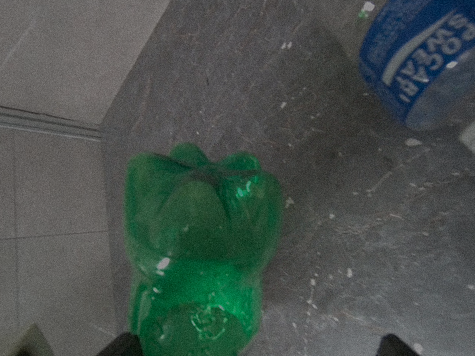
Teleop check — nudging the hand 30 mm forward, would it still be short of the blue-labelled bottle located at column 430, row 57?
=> Yep
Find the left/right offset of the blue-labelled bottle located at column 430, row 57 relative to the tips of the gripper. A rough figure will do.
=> Should be 77 mm to the right.
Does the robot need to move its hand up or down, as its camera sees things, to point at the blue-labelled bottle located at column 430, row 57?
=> Direction: up.
